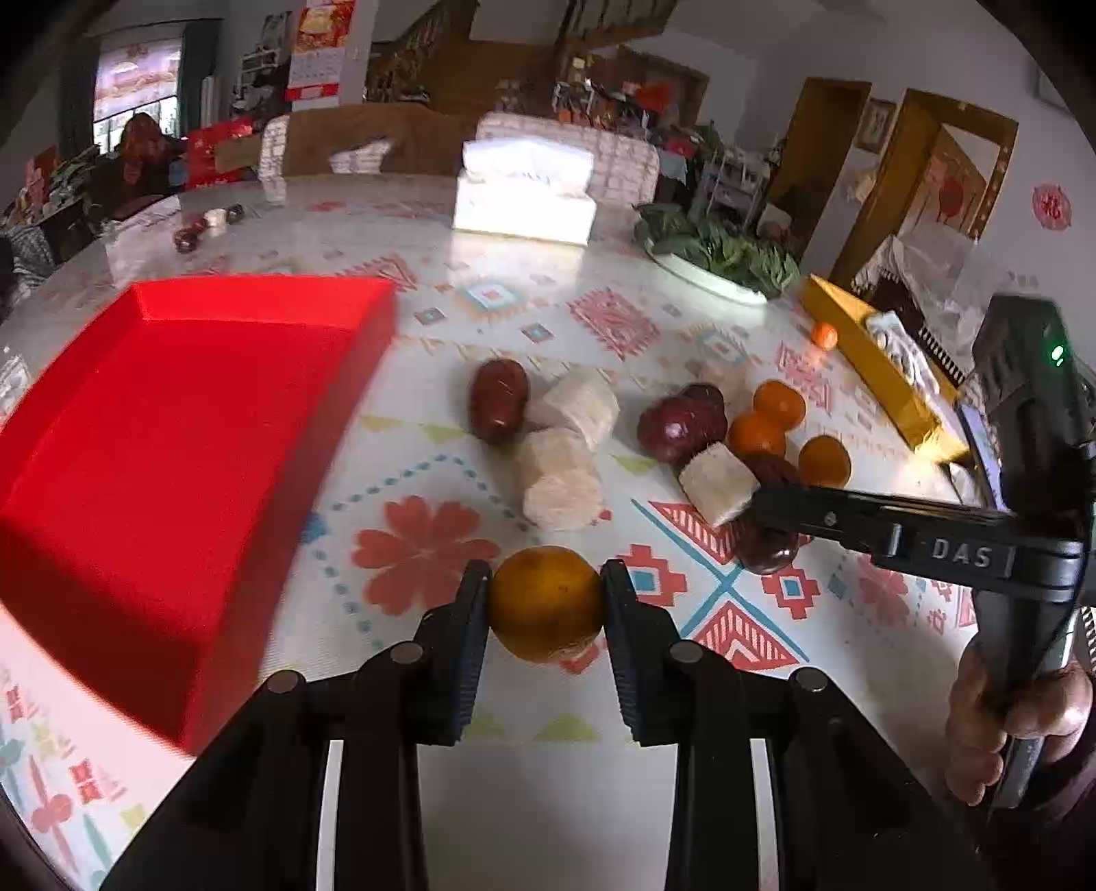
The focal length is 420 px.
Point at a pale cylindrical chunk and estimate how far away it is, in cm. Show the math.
Position in the image: (557, 474)
Endpoints: (551, 427), (567, 530)
Size in pixels = sqrt((567 - 551)^2 + (530 - 427)^2) = 104 px
Real size: about 4.0 cm
Distance = focal length * real size / size in pixels = 420 * 4.0 / 104 = 16.2 cm
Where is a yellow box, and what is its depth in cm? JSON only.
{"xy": [831, 298], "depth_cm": 41.9}
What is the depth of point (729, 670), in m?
0.069
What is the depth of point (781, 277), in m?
0.409
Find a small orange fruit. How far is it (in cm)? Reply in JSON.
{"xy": [546, 611], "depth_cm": 10.4}
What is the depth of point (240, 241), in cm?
31.0
